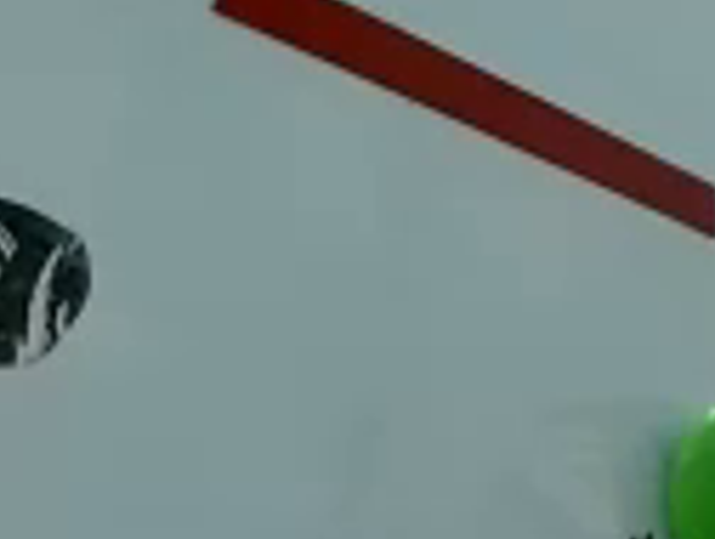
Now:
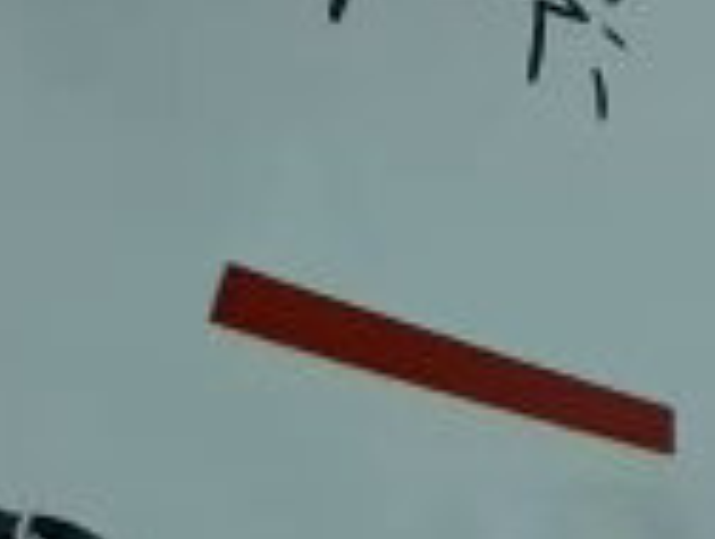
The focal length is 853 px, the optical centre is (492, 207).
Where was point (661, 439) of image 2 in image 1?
[704, 220]
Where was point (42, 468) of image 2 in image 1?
[7, 154]
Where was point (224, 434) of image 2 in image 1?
[220, 137]
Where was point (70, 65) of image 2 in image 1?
out of view
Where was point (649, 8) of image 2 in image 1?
out of view
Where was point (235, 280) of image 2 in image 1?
out of view
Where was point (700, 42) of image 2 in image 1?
out of view
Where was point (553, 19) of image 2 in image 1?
out of view
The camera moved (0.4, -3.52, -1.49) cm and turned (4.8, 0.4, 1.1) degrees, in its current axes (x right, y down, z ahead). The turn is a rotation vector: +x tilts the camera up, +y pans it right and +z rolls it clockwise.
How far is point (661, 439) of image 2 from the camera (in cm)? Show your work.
In image 1: (704, 220)
Lens distortion: too large to triangulate
Estimated depth: about 18.2 cm
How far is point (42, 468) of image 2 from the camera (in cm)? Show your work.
In image 1: (7, 154)
Lens distortion: too large to triangulate
Estimated depth: about 11.2 cm
